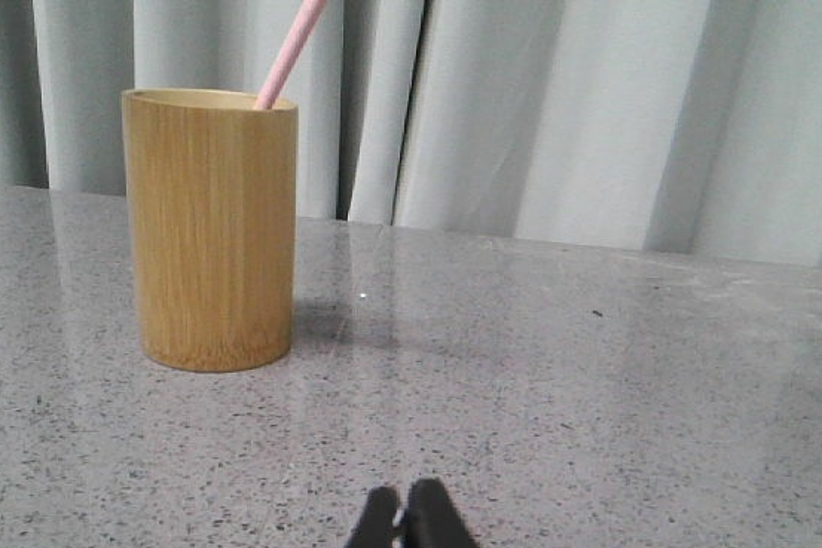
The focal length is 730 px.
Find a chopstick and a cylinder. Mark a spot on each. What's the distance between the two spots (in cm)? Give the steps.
Chopstick: pixel (292, 54), depth ~ 31.6 cm
Cylinder: pixel (211, 230), depth ~ 33.4 cm
Offset in the image plane ~ 8.3 cm
Depth offset = 33.4 - 31.6 = 1.8 cm
Distance = sqrt(offset in the image plane**2 + depth offset**2) = sqrt(8.3**2 + 1.8**2) = 8.5 cm
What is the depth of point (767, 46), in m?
0.63
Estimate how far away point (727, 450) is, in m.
0.34
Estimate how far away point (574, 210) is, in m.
0.70
